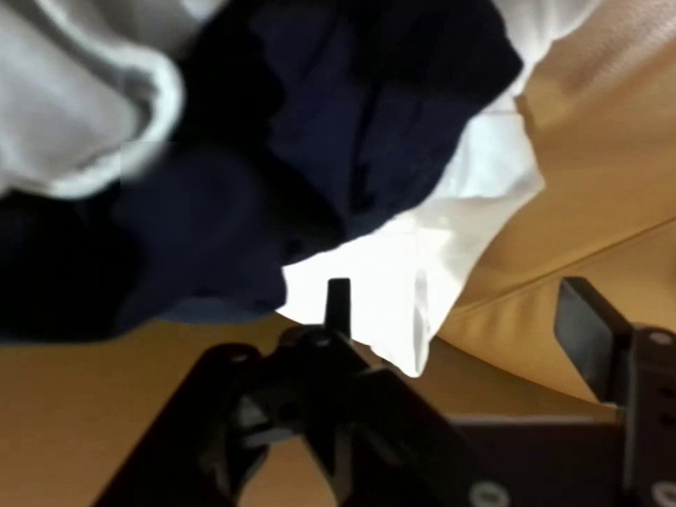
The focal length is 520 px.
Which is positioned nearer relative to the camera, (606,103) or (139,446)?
(139,446)

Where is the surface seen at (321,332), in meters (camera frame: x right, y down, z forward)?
(-0.004, 0.019, 0.124)

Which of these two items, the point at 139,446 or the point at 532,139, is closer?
the point at 139,446

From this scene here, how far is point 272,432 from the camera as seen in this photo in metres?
0.117

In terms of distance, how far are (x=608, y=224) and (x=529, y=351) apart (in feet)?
0.804

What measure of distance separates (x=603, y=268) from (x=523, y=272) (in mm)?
57

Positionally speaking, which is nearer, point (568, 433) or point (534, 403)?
point (568, 433)

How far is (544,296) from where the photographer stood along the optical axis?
0.428m

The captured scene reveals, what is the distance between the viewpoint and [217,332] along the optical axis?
15.42 inches

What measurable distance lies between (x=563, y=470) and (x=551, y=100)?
0.191 m

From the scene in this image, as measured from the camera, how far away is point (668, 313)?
0.423 metres

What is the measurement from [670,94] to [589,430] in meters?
0.199

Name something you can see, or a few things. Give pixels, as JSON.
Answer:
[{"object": "navy cloth", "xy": [345, 155]}]

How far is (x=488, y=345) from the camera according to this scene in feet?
1.795

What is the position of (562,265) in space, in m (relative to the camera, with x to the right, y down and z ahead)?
(0.167, 0.009, 0.376)

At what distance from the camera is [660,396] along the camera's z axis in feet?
0.301

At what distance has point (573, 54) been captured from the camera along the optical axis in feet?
0.697

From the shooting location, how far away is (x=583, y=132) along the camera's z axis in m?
0.246
